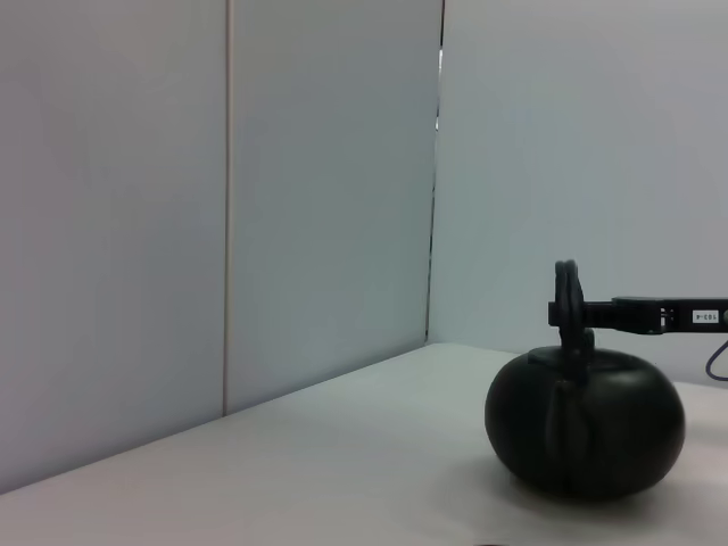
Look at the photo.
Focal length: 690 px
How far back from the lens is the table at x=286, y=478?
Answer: That's 0.504 m.
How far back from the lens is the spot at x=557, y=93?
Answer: That's 0.857 m.
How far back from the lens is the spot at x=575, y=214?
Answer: That's 0.862 m.
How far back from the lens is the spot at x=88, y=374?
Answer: That's 0.515 m.
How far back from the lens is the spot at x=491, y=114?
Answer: That's 0.906 m.
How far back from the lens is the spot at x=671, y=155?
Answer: That's 0.796 m.
